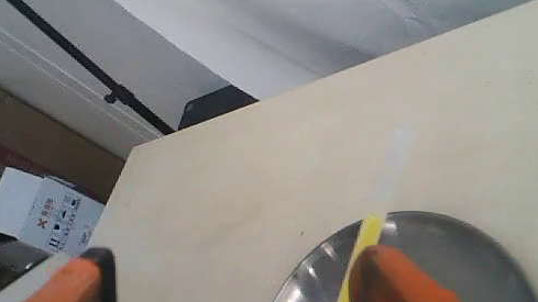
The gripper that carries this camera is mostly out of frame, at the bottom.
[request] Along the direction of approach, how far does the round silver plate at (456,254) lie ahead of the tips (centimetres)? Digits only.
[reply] 26.6
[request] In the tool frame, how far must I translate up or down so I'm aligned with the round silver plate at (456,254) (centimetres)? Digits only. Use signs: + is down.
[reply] +15.9
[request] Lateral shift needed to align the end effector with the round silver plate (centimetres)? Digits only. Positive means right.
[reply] +17.0
